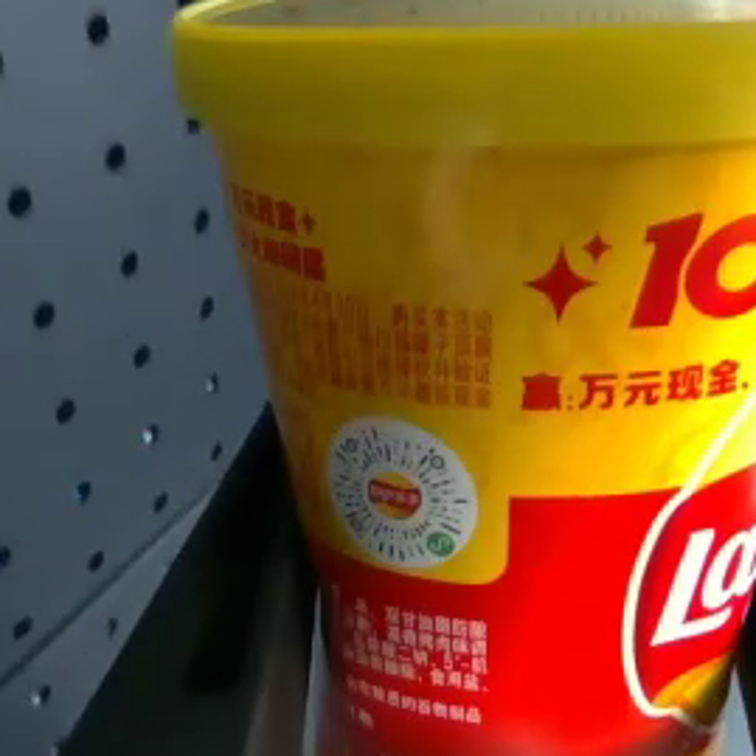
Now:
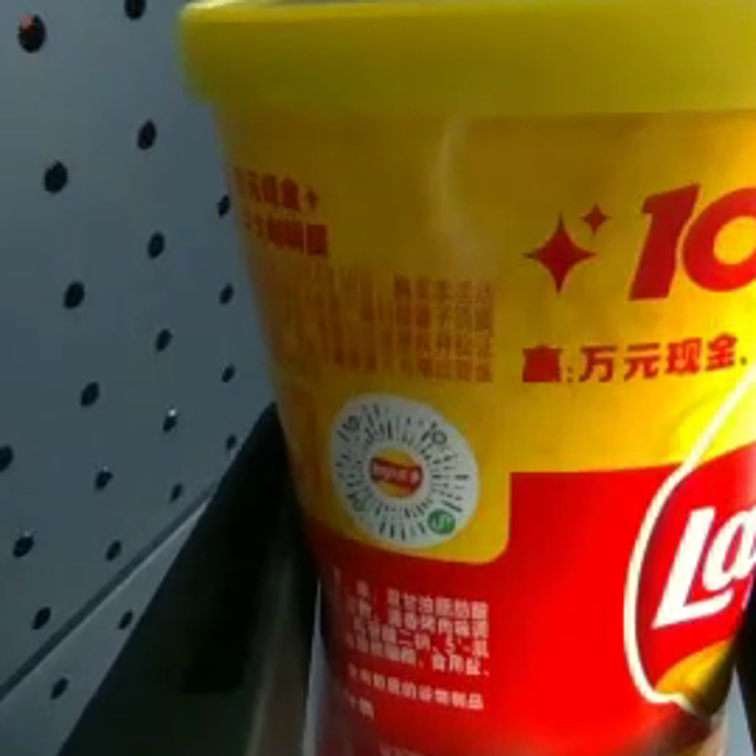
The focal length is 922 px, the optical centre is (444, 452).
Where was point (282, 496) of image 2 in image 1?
on the gripper
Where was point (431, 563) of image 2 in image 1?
moved
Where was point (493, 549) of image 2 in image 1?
moved
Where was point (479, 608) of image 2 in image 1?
moved
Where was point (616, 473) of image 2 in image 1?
moved
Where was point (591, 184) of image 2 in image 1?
moved
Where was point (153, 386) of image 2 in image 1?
[133, 401]
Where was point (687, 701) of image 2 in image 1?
on the gripper
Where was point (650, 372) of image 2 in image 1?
moved
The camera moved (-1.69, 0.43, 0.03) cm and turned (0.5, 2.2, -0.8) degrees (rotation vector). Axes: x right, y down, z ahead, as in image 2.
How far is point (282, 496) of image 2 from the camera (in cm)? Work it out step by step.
In image 1: it moves with the camera, so can't triangulate
Depth: about 10.0 cm
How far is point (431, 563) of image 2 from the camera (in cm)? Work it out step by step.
In image 1: it moved, so can't triangulate
Depth: about 8.1 cm
